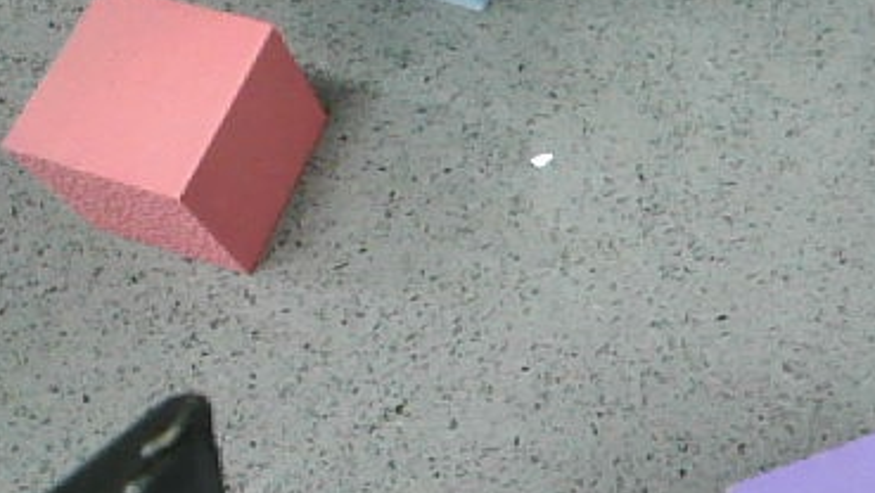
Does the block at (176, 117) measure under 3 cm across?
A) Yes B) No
B
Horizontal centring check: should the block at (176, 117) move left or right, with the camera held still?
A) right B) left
A
